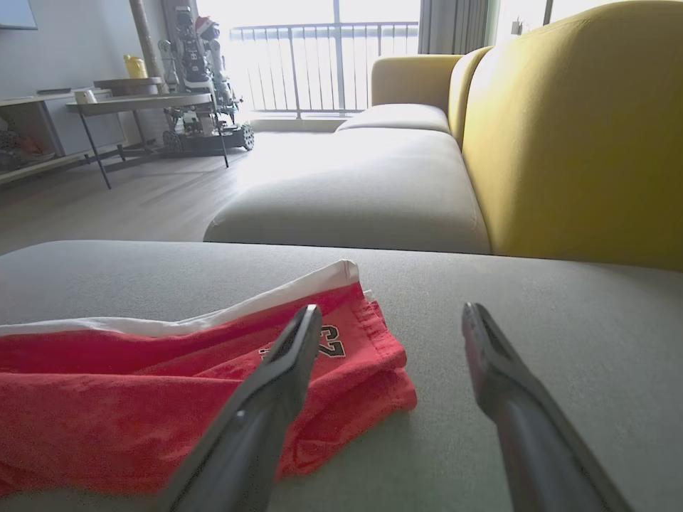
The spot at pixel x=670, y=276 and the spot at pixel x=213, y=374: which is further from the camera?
spot at pixel x=670, y=276
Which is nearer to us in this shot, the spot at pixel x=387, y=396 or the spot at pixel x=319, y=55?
spot at pixel x=387, y=396
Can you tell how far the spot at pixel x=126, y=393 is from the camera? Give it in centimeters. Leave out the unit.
21.9
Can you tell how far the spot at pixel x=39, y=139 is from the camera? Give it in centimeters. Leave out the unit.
231.2
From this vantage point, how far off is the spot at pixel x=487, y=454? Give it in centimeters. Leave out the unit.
19.9
